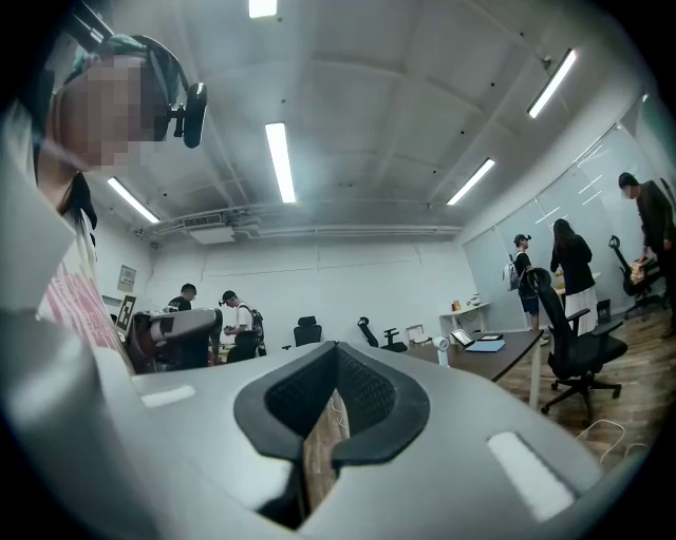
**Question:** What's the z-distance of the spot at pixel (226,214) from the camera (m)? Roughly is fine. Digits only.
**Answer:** 2.7

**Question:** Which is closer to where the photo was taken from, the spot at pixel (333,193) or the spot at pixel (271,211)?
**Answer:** spot at pixel (271,211)

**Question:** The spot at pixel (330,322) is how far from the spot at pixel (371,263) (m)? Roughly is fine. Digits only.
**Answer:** 1.6

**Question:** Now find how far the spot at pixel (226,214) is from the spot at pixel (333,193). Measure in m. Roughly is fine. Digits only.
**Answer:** 2.3

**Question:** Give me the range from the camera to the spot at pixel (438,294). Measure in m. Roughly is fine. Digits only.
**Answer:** 3.4

